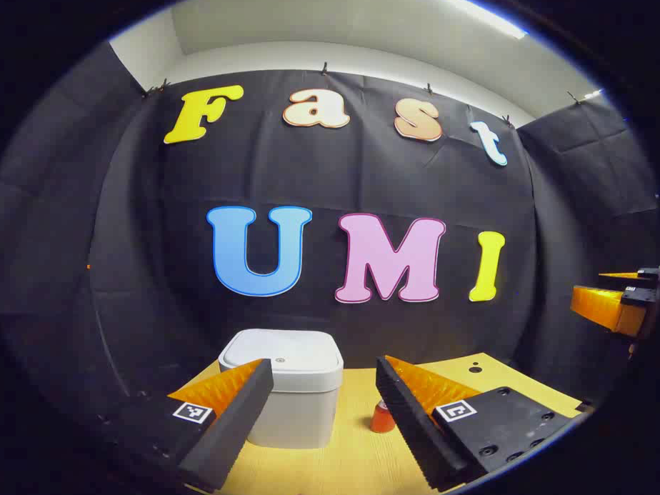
How far does the point at (182,167) lie from the point of view of this shot? -> Approx. 641 mm.
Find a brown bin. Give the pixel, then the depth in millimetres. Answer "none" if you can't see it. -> none
Where in the image can you see the bin? Answer "none" if you can't see it. -> (288,387)
Now determine: the point at (208,393) or the point at (283,131), which is farther from the camera? -> The point at (283,131).
